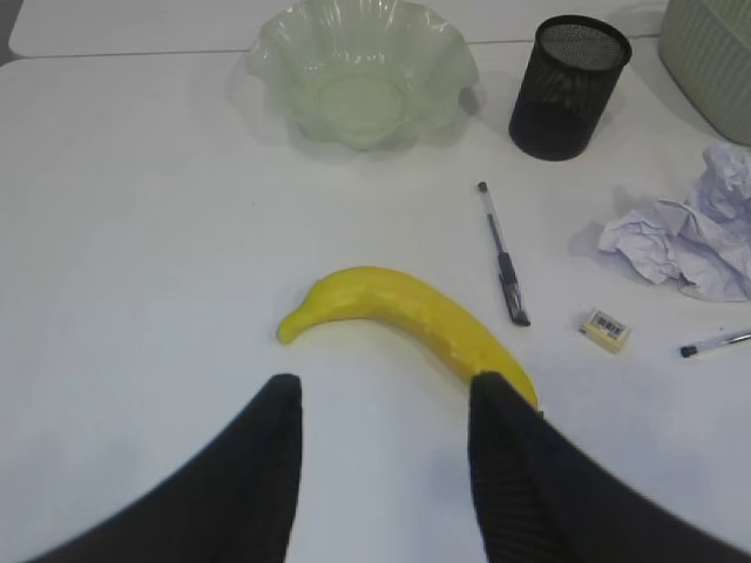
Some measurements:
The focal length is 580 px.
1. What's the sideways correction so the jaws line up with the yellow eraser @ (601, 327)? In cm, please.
right 16.8 cm
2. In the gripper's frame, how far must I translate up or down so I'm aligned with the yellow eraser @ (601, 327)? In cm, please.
down 13.3 cm
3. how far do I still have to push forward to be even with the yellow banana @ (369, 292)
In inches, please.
11.3 in
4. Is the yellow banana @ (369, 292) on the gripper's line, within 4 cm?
no
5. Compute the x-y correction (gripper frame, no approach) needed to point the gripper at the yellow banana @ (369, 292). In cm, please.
left 0.9 cm, down 10.1 cm
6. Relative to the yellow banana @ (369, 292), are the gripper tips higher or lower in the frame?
lower
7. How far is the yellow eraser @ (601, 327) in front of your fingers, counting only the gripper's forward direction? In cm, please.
29.7 cm
